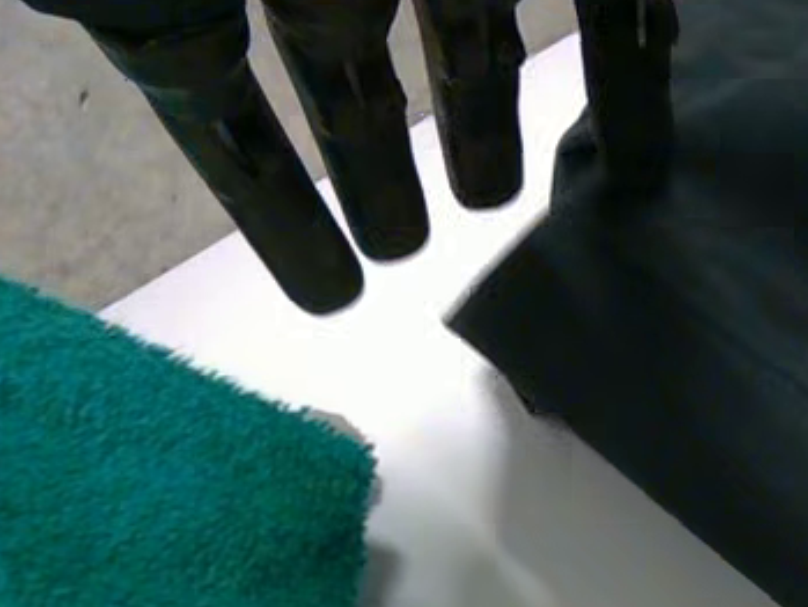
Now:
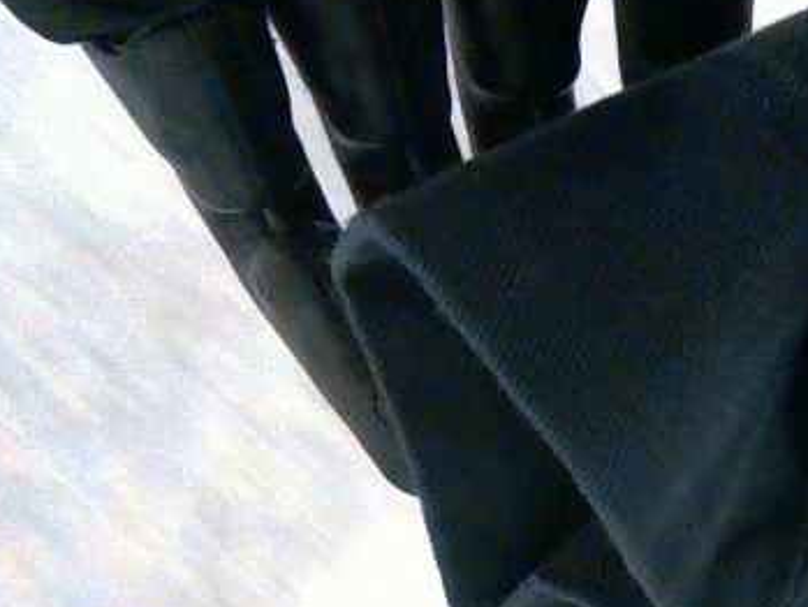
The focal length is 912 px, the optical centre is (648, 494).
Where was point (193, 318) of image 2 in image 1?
out of view
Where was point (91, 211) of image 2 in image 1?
out of view
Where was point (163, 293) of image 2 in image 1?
out of view
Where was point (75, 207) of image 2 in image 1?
out of view
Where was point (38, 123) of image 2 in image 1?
out of view
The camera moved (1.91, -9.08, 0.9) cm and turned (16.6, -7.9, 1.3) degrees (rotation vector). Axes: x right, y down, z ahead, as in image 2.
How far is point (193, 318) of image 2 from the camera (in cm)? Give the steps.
Match in image 1: out of view, so can't triangulate
Depth by eye ≈ 55.4 cm
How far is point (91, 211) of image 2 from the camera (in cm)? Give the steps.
Match in image 1: out of view, so can't triangulate
Depth by eye ≈ 52.3 cm
